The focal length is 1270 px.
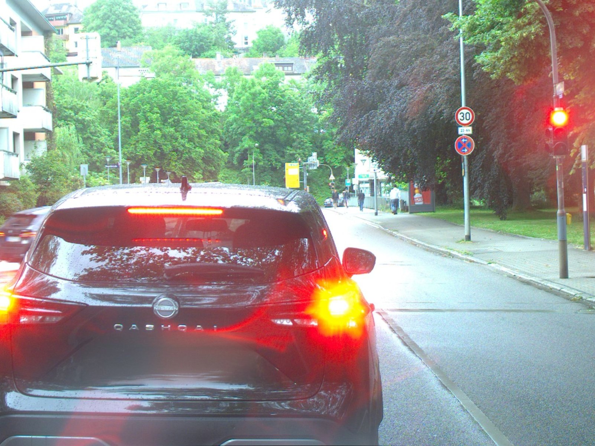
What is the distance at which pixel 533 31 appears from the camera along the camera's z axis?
31.4 meters

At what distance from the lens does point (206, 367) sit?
16.8 ft

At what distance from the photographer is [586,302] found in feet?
64.8

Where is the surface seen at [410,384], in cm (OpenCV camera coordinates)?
(96, 137, 1083)

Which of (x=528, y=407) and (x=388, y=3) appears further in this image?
(x=388, y=3)

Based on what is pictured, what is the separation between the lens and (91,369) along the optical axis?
513 centimetres

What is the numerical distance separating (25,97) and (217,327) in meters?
52.5

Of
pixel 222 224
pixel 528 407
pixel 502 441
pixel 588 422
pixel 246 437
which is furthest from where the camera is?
pixel 528 407

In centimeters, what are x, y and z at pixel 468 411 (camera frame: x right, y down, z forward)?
(126, 138, 942)

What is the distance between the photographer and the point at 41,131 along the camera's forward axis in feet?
229

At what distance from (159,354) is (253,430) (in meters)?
0.49

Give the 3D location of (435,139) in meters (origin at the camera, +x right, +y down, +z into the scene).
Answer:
(6.21, -3.74, 57.47)

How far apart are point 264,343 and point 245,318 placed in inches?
6.5

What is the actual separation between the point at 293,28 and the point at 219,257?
5952cm

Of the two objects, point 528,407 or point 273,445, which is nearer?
point 273,445

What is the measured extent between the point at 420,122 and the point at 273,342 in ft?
152

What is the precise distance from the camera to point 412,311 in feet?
57.6

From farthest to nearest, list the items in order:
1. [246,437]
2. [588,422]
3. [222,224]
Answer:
[588,422] > [222,224] > [246,437]

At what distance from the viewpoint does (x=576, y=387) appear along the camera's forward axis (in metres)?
10.7

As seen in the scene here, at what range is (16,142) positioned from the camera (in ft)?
180

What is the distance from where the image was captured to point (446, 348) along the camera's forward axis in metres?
13.5

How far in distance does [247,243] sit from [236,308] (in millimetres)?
297

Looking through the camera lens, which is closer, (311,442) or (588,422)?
(311,442)
